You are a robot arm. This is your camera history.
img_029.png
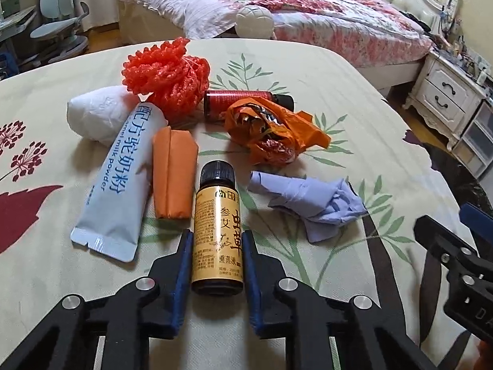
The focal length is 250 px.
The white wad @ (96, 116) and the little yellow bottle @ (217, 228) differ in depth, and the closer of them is the little yellow bottle.
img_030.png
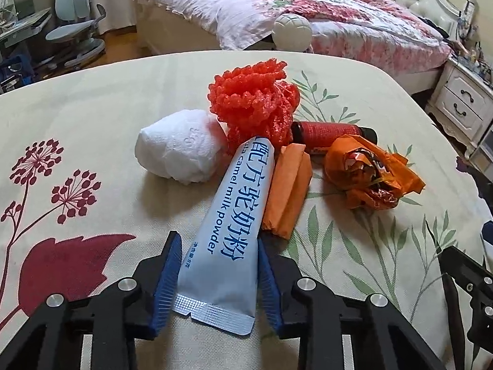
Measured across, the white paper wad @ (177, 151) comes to 4.9 cm.
